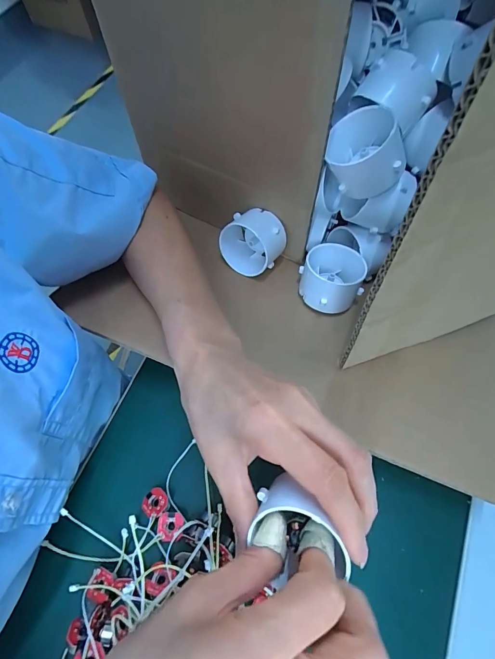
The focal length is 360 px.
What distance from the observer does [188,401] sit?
0.707 feet

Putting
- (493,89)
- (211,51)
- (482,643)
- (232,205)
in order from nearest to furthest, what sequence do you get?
(493,89)
(211,51)
(482,643)
(232,205)

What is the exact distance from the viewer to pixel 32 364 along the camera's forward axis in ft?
0.70

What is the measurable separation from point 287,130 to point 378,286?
0.373ft

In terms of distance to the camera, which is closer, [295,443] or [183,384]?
[295,443]

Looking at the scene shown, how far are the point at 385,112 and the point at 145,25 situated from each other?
0.16 meters

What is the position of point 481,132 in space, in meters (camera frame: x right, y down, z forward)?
(0.073, -0.062, 0.111)

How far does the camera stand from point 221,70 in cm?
20.0

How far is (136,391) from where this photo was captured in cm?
34.0

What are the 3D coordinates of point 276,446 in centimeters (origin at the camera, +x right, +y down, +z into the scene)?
(1.4, 5.4, 16.6)

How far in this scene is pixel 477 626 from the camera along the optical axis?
0.796 feet

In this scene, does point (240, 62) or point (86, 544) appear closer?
point (240, 62)

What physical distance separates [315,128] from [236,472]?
195mm

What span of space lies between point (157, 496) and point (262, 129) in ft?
0.91

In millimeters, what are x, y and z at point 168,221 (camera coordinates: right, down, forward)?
(-63, -86, 284)

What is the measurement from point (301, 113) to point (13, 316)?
0.653ft

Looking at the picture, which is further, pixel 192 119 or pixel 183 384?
pixel 192 119

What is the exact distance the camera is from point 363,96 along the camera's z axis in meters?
0.24

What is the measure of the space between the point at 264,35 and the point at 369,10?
0.638 feet

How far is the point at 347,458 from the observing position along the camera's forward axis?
0.551 feet

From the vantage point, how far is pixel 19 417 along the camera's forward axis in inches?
7.76

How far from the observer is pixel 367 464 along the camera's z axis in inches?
6.66

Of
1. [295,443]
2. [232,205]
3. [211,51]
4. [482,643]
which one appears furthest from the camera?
[232,205]
